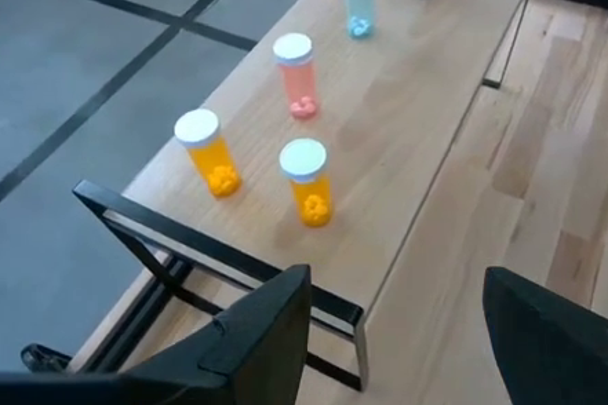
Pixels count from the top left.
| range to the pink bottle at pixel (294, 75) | 0.314 m. |
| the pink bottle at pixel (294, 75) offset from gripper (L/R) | Left by 0.061 m. |
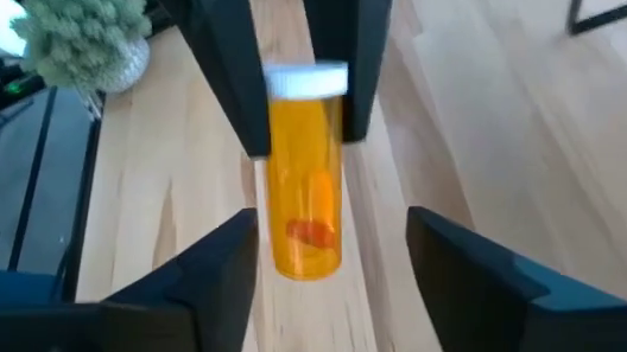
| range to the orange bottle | 0.096 m. |
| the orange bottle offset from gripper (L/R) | Left by 0.009 m. |
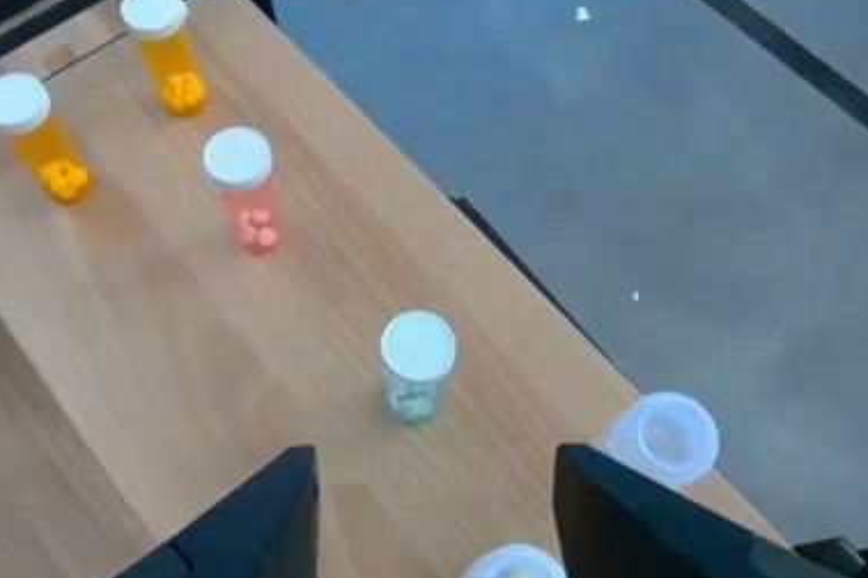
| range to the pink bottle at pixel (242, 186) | 0.290 m. |
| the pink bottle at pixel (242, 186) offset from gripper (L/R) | Left by 0.064 m. |
